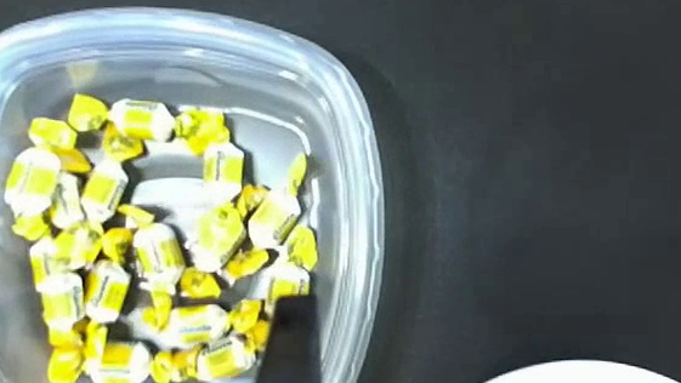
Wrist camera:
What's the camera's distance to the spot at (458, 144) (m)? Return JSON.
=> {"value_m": 0.392}
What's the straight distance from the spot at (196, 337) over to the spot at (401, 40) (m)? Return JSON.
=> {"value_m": 0.158}
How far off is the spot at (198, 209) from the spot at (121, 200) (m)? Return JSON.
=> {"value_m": 0.035}
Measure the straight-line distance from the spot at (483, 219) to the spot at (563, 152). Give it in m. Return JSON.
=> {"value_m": 0.046}
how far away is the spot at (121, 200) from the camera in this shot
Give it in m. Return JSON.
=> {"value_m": 0.402}
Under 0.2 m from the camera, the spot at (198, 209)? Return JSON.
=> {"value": false}
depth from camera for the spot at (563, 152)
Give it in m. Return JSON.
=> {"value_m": 0.386}
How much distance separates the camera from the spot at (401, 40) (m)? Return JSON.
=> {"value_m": 0.398}
